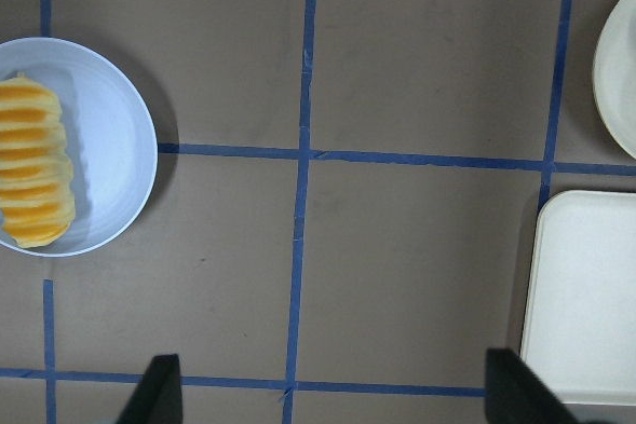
> What left/right and up/down correction puts the bread @ (30, 162) dead ahead of the jaws? Answer in a sentence. Don't guess: give "skip" if it isn't shown.
You'd go 24.1 cm left and 4.4 cm up.
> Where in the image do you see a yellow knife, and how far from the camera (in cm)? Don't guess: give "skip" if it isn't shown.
skip
